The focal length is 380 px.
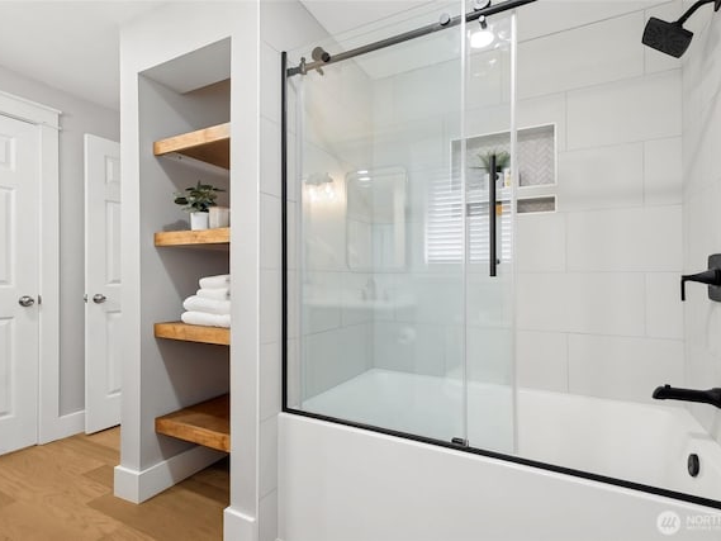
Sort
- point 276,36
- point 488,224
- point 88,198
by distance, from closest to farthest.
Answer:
point 488,224, point 276,36, point 88,198

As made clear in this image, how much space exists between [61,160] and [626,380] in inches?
144

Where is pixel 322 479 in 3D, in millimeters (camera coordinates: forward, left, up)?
(1484, 149, -825)

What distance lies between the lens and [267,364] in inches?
61.3

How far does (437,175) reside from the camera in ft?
4.66

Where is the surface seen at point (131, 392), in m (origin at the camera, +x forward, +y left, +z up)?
(1.88, 1.13, -0.60)

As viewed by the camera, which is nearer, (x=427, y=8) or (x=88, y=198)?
(x=427, y=8)

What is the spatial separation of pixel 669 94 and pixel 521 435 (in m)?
1.70

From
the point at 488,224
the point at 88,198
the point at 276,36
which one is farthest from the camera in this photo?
the point at 88,198

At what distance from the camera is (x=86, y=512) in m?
1.76

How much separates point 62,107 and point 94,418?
2.17 meters

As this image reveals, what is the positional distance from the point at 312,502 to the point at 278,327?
71 cm

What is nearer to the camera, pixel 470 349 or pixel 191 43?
pixel 470 349

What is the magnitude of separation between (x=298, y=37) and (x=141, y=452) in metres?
2.13

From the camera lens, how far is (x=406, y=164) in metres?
1.51

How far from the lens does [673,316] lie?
5.52ft

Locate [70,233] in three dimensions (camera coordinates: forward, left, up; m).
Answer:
(2.67, 2.03, 0.26)

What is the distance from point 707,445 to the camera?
128 cm

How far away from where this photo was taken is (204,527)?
1662 millimetres

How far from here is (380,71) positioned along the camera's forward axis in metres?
1.55

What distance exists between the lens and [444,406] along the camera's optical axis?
4.48 ft

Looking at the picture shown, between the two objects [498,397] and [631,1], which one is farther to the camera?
[631,1]

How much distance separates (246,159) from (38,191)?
6.25 feet
